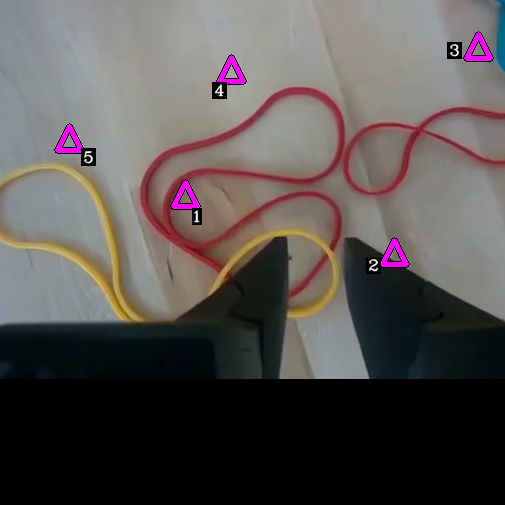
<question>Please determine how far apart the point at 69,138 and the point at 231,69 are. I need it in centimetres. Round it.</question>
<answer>approximately 6 cm</answer>
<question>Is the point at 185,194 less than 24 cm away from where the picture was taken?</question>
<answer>yep</answer>
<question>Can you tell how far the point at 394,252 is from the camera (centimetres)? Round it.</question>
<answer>approximately 13 cm</answer>
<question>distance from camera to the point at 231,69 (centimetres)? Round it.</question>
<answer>approximately 13 cm</answer>
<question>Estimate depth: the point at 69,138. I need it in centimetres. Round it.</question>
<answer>approximately 13 cm</answer>
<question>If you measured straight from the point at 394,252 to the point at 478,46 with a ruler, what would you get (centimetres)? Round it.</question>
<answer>approximately 9 cm</answer>
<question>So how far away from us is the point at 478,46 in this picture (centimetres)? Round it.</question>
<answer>approximately 12 cm</answer>
